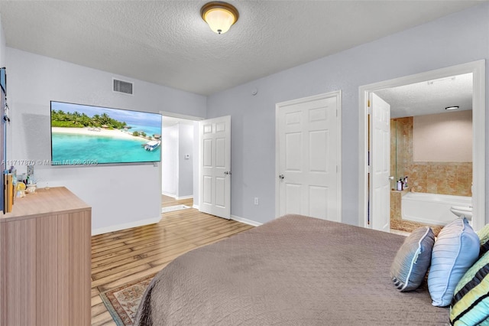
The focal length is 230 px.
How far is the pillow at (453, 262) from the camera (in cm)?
90.8
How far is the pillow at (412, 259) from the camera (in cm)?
100.0
